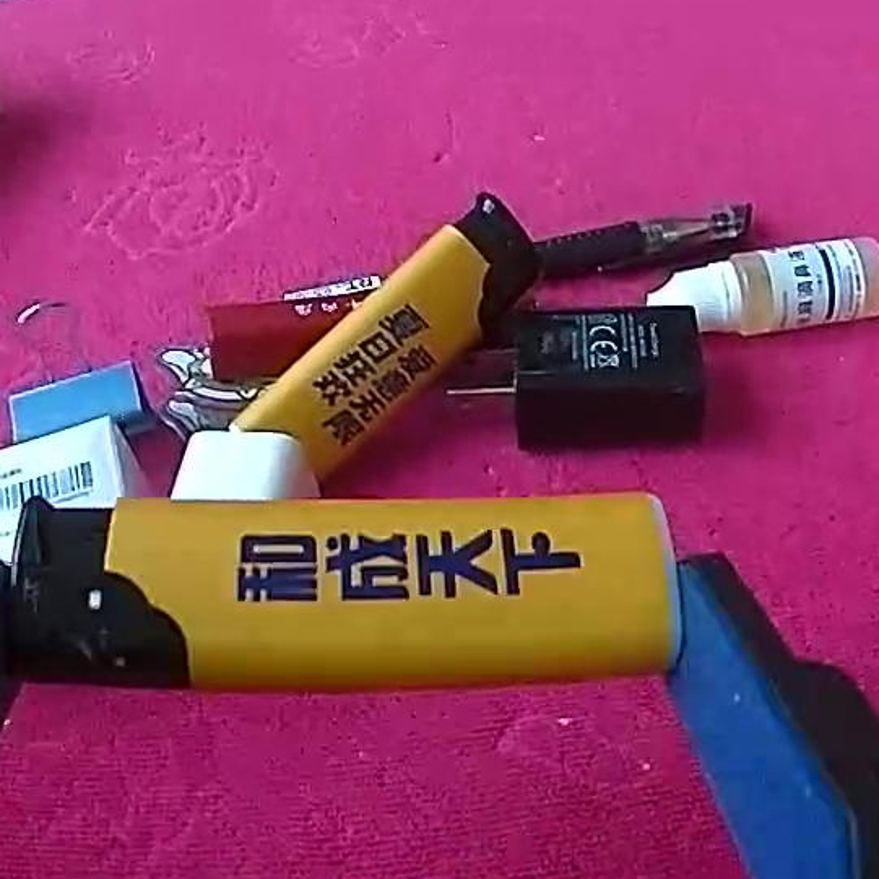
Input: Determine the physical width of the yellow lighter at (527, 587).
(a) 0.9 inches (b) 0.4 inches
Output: a
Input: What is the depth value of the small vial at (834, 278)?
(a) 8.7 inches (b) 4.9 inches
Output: a
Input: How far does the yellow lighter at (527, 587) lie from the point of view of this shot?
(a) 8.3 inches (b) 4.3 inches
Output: b
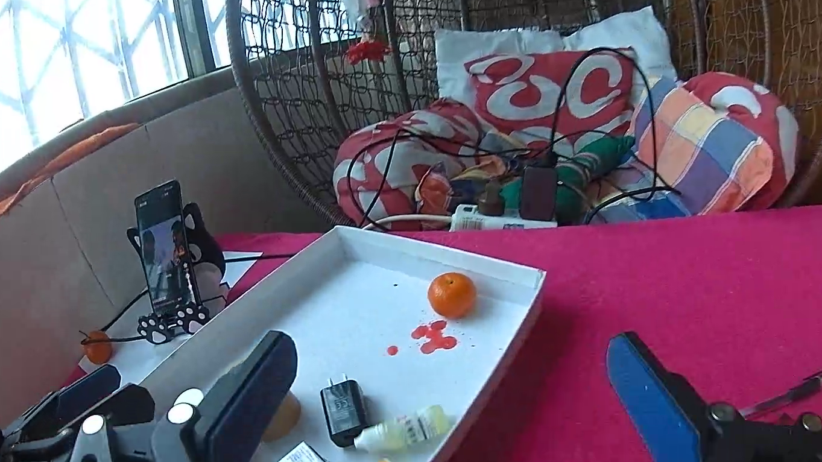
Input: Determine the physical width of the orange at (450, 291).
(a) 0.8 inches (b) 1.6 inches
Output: b
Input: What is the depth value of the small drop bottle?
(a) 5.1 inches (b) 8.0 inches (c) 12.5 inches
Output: b
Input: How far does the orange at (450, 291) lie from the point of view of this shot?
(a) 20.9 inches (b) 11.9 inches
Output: b
